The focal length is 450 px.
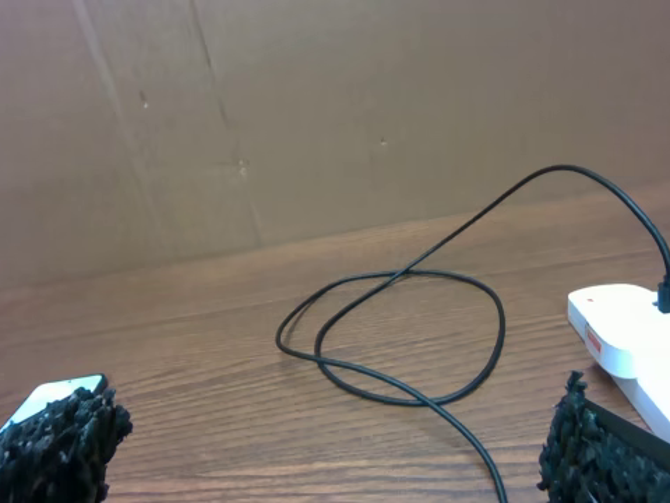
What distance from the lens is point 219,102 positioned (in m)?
0.579

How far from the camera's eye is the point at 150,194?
0.637 meters

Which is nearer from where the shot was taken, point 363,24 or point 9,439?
point 9,439

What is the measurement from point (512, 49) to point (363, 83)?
0.592 ft

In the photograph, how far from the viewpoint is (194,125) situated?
593mm

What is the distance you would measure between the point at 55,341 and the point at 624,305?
579 millimetres

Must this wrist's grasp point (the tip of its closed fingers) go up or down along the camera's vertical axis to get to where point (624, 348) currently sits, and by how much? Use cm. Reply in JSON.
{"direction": "down", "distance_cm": 2.5}

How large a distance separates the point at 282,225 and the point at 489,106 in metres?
0.314

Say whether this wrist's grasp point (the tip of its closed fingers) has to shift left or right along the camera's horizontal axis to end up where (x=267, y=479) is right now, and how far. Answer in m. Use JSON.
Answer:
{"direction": "left", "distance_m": 0.045}

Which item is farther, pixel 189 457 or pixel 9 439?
pixel 189 457

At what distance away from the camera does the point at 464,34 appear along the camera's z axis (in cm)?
52.9

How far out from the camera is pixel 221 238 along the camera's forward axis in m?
0.659

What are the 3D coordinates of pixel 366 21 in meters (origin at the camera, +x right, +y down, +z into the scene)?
(0.037, -0.271, 0.531)

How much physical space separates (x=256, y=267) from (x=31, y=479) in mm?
532

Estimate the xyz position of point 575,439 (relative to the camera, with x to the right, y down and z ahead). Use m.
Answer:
(0.046, 0.036, 0.086)

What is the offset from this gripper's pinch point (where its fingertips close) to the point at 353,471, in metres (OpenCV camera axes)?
(0.012, 0.109, 0.200)

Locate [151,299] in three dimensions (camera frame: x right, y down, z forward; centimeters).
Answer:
(-23.5, 6.2, 57.9)

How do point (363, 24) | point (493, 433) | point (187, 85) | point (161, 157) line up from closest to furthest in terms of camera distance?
point (493, 433) → point (363, 24) → point (187, 85) → point (161, 157)

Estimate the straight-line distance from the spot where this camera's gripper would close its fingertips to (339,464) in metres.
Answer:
0.233

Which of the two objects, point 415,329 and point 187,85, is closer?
point 415,329

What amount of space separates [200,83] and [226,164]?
0.107 metres

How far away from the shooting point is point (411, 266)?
0.499 m

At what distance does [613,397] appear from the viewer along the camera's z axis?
0.991ft

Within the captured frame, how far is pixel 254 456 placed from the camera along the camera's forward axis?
0.322 m

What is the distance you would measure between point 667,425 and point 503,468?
0.095 meters

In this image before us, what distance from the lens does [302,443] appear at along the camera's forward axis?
32.4 centimetres

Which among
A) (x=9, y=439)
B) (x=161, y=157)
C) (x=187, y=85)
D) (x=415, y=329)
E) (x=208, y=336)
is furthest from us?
(x=161, y=157)
